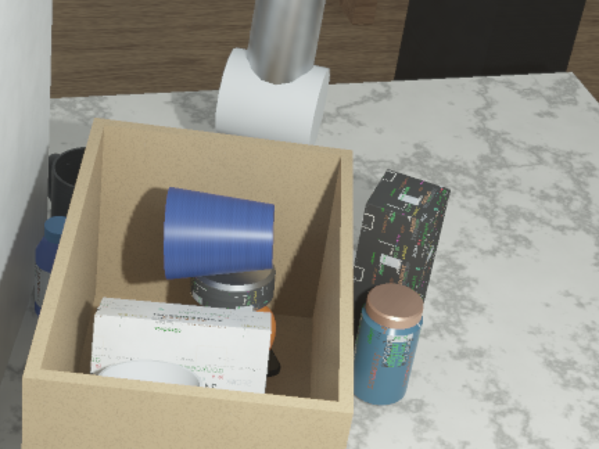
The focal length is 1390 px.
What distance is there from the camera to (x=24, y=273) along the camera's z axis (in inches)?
56.66

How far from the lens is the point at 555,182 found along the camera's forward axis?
1813mm

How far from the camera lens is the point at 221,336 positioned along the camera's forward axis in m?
1.310

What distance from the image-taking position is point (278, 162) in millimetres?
1405

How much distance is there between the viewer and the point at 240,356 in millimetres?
1314

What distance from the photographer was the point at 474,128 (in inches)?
74.60

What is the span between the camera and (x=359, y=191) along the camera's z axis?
1.737 metres

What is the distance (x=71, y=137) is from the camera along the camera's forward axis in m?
1.750

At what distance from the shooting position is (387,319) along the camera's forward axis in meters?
1.360
